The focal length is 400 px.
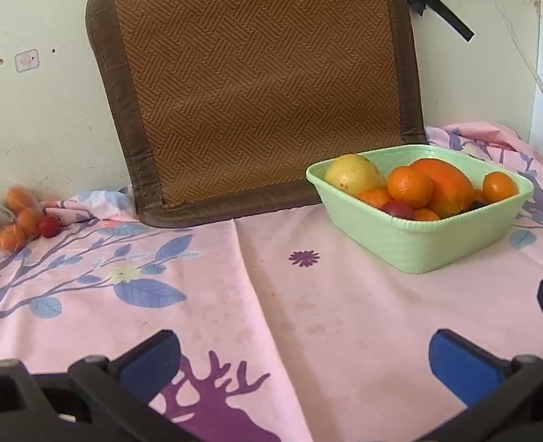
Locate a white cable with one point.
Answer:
(540, 84)

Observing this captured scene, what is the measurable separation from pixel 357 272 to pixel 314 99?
0.249 metres

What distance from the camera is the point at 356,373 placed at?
0.702 feet

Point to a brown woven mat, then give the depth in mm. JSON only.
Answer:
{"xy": [258, 71], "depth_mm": 445}

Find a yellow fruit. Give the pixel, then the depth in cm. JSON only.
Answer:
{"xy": [352, 174], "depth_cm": 34.6}

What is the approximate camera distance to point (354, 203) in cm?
30.0

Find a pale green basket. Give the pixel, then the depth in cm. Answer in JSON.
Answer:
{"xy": [418, 242], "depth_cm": 26.8}

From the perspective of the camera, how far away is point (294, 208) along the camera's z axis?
42.1 centimetres

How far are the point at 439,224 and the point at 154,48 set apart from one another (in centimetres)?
36.0

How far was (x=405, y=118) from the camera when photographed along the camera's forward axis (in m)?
0.496

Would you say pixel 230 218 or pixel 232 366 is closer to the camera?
pixel 232 366

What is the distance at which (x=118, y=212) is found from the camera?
0.453 metres

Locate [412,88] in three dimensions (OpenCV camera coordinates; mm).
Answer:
(182, -176, 480)

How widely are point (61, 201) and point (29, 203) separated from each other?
4.8 cm

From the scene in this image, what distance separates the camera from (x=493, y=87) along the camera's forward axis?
52.2 centimetres

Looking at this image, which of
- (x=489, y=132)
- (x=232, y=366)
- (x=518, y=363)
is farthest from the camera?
(x=489, y=132)

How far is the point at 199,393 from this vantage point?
0.699 ft

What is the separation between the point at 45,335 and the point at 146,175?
0.258 meters

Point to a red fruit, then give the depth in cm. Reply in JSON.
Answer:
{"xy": [50, 226], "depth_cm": 43.6}

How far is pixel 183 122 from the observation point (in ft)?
1.503

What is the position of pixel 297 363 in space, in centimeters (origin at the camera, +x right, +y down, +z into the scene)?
(1.4, 8.5, 22.6)
